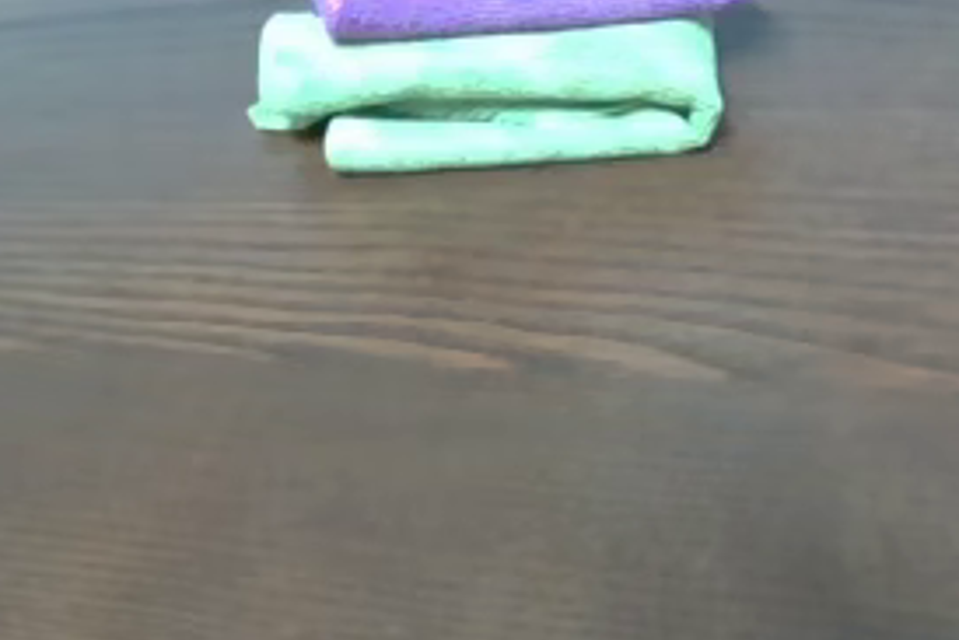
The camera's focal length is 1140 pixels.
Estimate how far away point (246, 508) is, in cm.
30.3
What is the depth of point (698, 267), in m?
0.35
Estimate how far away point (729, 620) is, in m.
0.26
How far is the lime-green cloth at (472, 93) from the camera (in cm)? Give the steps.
Physical span ≈ 16.1 cm
Opposite edges: (260, 92), (719, 96)
Span in the image = sqrt((719 - 260)^2 + (96 - 92)^2) = 459 px
Depth = focal length * physical span / span in the image = 1140 * 16.1 / 459 = 40.0 cm
